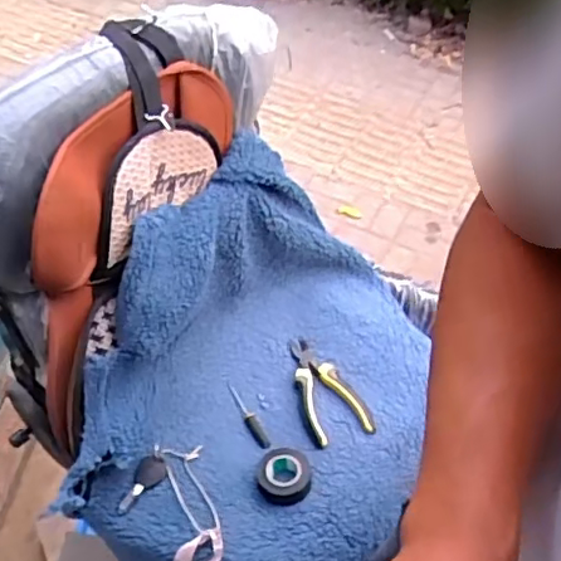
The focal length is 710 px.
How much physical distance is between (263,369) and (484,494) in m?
0.555

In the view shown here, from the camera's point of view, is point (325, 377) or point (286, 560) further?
point (325, 377)

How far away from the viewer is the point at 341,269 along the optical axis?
96.9 centimetres

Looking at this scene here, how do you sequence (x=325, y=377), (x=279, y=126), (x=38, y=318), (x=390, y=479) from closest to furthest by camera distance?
(x=38, y=318) → (x=390, y=479) → (x=325, y=377) → (x=279, y=126)

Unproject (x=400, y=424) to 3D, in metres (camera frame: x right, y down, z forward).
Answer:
(0.139, 0.168, 0.840)

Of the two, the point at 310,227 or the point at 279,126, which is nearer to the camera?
the point at 310,227

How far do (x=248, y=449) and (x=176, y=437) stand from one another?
0.087 metres

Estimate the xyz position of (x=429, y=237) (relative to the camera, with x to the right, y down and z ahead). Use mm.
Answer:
(514, -149, 2551)

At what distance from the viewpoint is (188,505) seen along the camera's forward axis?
0.751 meters

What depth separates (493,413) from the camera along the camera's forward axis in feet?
1.219

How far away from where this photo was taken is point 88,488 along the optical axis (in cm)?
71.0

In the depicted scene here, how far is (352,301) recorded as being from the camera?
95.4 cm

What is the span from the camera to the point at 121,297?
2.361ft

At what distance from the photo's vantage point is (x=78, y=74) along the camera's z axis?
65.5cm

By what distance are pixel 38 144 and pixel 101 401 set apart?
27.4 centimetres

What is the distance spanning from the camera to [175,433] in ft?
2.656

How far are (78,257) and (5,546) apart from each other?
0.834 metres

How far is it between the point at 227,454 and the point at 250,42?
0.457 meters

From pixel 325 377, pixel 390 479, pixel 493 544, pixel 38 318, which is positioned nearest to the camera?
pixel 493 544

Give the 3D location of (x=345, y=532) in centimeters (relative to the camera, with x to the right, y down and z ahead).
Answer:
(6.9, 27.1, 76.4)

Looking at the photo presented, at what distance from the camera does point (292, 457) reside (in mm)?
791

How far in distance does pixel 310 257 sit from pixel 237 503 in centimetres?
33.2

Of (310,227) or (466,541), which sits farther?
(310,227)
